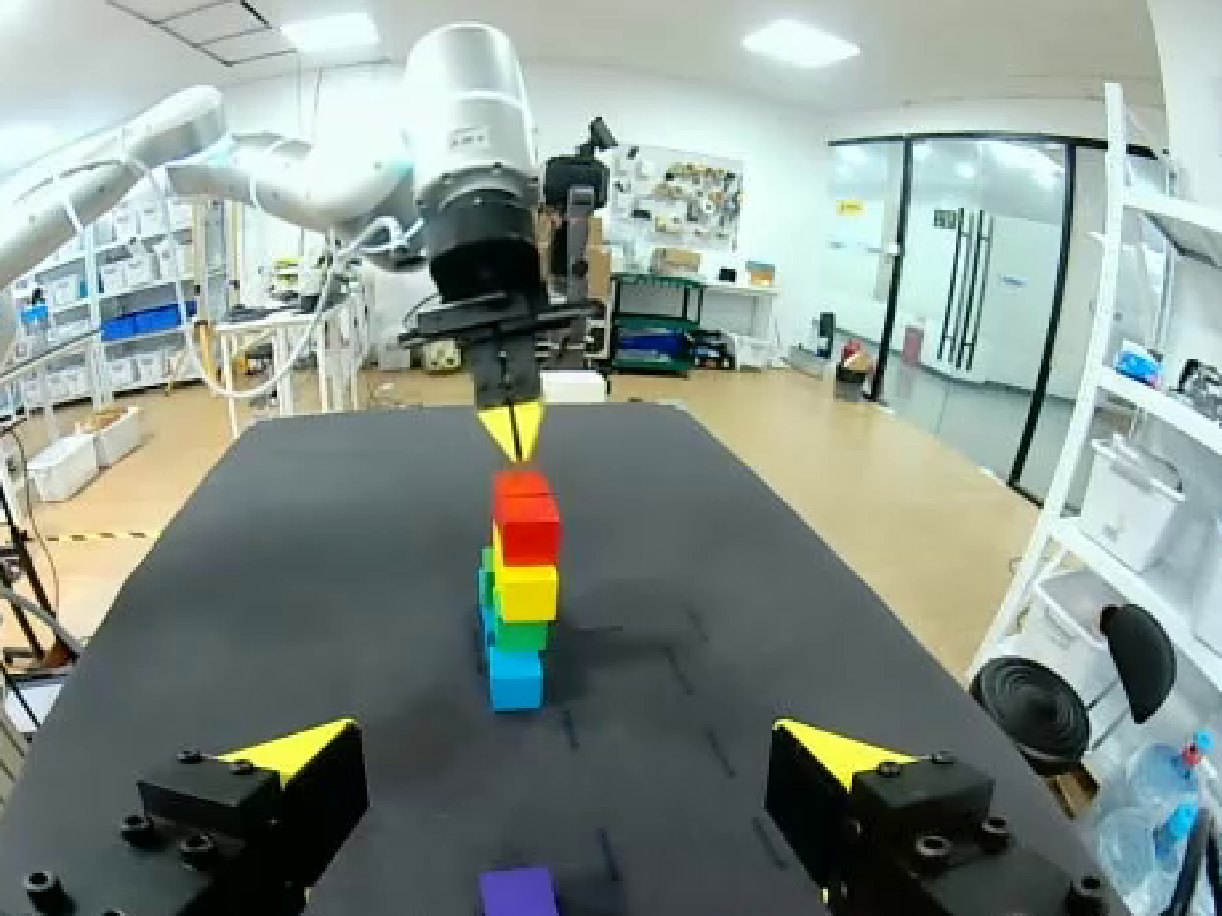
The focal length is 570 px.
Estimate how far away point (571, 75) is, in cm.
323.0
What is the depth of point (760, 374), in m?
4.354
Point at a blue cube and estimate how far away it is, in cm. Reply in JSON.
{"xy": [512, 672], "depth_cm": 32.2}
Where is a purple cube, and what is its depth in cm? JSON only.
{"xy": [520, 904], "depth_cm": 19.7}
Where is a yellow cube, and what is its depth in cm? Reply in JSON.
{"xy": [525, 589], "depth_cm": 30.8}
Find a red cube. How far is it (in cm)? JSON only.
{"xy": [531, 531], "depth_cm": 30.3}
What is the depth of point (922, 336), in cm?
352.1
